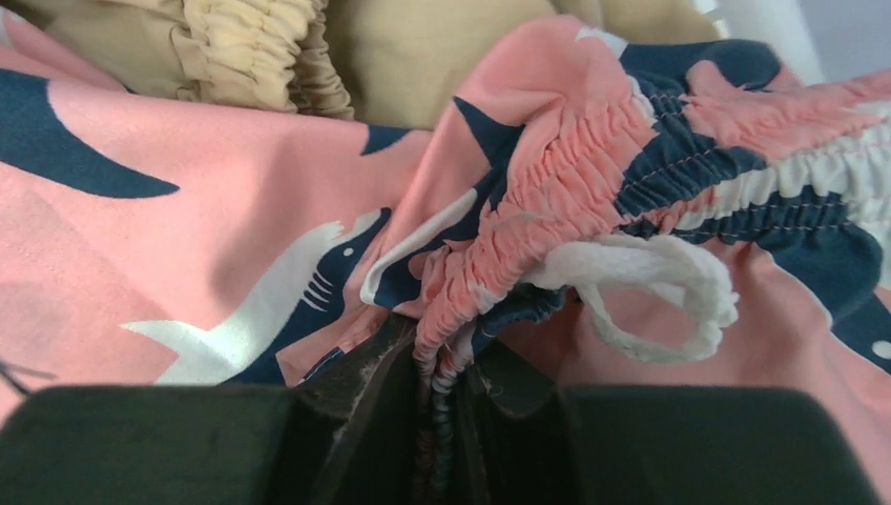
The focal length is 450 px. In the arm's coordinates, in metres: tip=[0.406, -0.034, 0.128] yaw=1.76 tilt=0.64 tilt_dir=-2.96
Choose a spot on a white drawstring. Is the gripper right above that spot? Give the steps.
White drawstring: pixel (585, 267)
Going straight down, the gripper lands at: (434, 306)
Gap right in the image ≈ 0.029 m
Gap up in the image ≈ 0.029 m
Image right, in the arm's axes = (cos(yaw), sin(yaw)) = (cos(1.76), sin(1.76)) = (-0.188, 0.982)
Image up, in the arm's axes = (-sin(yaw), cos(yaw)) = (-0.982, -0.188)
Move = gap right × image right + gap up × image up = 0.029 × (-0.188, 0.982) + 0.029 × (-0.982, -0.188) = (-0.034, 0.023) m
Target = tip + move = (0.406, -0.034) + (-0.034, 0.023) = (0.372, -0.011) m
Distance to move = √((-0.034)² + 0.023²) = 0.041 m
Lined up (within 0.02 m)? 0.041 ≥ 0.02, so no
